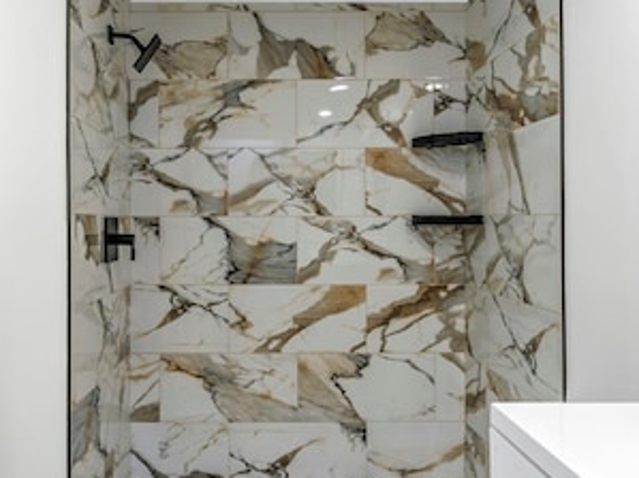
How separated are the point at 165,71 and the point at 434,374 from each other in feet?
6.84

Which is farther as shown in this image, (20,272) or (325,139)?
(325,139)

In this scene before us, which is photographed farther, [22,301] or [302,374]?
[302,374]

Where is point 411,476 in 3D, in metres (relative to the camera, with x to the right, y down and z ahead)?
(0.47, 1.23, 3.83)

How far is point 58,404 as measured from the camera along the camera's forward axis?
8.69 feet

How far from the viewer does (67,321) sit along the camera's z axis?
8.72 feet

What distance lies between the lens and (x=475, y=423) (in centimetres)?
366

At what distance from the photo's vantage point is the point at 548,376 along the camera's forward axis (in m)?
2.72

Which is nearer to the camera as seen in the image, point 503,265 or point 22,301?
point 22,301

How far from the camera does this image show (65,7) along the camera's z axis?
8.87 feet

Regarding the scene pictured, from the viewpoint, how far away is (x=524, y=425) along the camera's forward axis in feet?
4.56

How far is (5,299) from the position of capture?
2659mm

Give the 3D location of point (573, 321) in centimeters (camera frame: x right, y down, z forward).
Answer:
(85, 28, 253)

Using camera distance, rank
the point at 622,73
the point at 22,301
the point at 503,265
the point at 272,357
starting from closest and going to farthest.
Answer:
the point at 622,73 < the point at 22,301 < the point at 503,265 < the point at 272,357

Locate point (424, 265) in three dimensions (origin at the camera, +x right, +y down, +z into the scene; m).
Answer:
(0.54, 0.14, 3.91)

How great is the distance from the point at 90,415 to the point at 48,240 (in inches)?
29.6

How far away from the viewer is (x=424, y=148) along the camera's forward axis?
389cm

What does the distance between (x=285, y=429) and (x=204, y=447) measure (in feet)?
1.41

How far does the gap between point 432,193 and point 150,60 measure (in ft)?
5.24

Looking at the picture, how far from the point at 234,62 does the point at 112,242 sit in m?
1.18

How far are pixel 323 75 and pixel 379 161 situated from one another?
0.52 meters

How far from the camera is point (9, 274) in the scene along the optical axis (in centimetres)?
266

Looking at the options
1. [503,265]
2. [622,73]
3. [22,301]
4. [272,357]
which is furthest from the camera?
[272,357]
